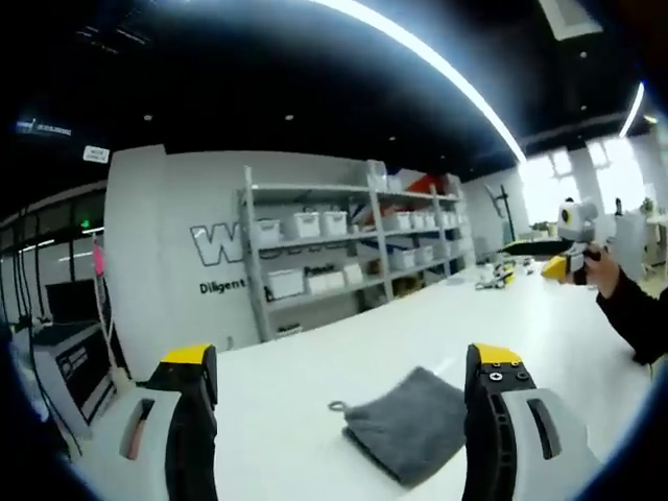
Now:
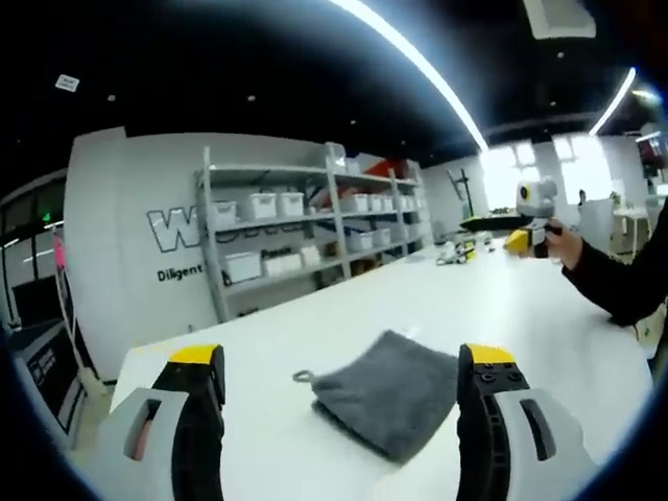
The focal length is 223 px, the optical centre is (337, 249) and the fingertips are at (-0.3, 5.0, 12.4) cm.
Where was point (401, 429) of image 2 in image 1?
[416, 459]
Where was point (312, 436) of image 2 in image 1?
[339, 460]
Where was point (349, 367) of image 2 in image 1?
[380, 400]
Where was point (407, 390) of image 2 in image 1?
[427, 425]
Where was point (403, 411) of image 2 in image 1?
[420, 443]
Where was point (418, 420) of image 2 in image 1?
[432, 453]
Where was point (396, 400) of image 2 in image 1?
[415, 433]
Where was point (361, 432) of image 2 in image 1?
[381, 458]
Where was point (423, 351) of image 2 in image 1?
[447, 389]
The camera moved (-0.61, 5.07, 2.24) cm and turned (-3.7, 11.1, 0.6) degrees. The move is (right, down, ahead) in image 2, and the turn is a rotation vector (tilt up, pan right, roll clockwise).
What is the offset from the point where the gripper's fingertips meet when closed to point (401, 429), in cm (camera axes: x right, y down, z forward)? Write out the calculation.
Same point in image 1: (416, 459)
Lens distortion: too large to triangulate
Depth ≈ 17.7 cm
Right of the camera ≈ 7.0 cm
Down from the camera ≈ 19.8 cm
Offset = (right, down, depth) - fingertips = (7.0, 19.8, 17.7) - (-0.3, 5.0, 12.4) = (7.3, 14.8, 5.3) cm
Is that point where the fingertips would close? no
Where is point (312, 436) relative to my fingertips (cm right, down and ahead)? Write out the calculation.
Same point in image 1: (339, 460)
Lens distortion: too large to triangulate
Depth ≈ 22.1 cm
Right of the camera ≈ -3.4 cm
Down from the camera ≈ 25.4 cm
Offset = (right, down, depth) - fingertips = (-3.4, 25.4, 22.1) - (-0.3, 5.0, 12.4) = (-3.1, 20.4, 9.7) cm
Is that point where the fingertips would close? no
